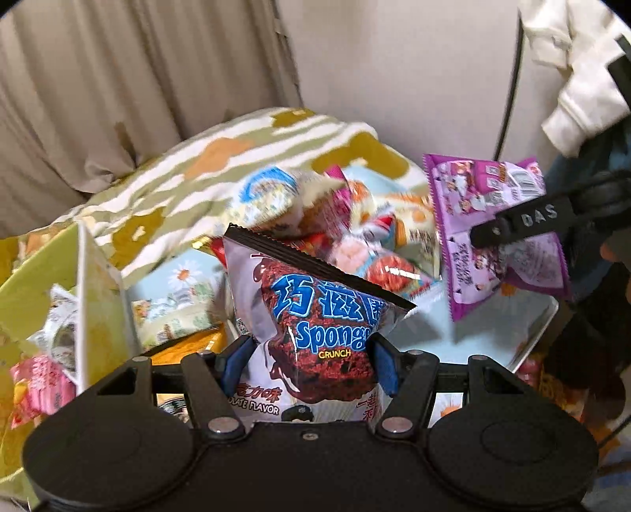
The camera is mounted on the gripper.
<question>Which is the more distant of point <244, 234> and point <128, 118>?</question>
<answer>Point <128, 118>.</answer>
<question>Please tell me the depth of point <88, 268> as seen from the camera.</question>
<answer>About 24.1 centimetres.</answer>
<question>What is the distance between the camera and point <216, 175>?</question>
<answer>About 86.6 centimetres.</answer>
